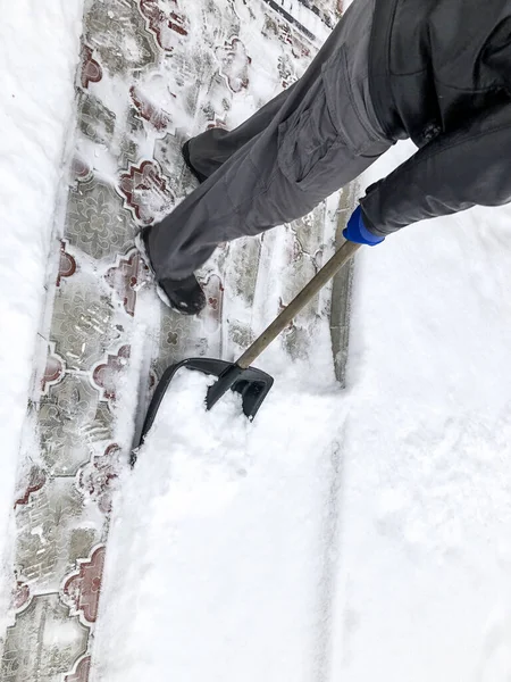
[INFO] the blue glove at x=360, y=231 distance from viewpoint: 237 centimeters
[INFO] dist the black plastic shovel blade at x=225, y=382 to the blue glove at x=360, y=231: 70 centimeters
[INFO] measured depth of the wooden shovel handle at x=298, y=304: 260 centimeters
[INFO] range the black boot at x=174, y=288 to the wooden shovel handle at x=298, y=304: 50 centimeters
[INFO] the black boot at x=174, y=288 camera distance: 291 centimeters
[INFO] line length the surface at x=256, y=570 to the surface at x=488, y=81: 174 centimeters
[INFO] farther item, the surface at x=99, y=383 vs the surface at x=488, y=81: The surface at x=99, y=383
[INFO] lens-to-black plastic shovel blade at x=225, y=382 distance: 280 centimeters
